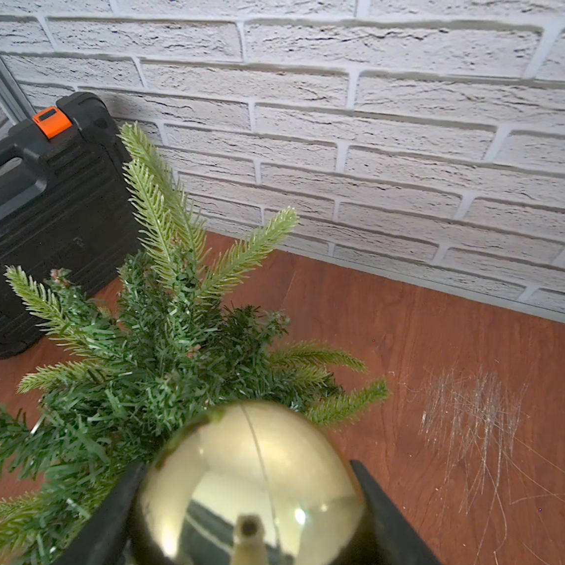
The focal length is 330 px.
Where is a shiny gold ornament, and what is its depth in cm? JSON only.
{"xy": [252, 517], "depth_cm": 6.4}
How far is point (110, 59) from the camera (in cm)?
49.8
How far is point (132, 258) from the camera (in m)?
0.231
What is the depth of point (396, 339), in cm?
51.8
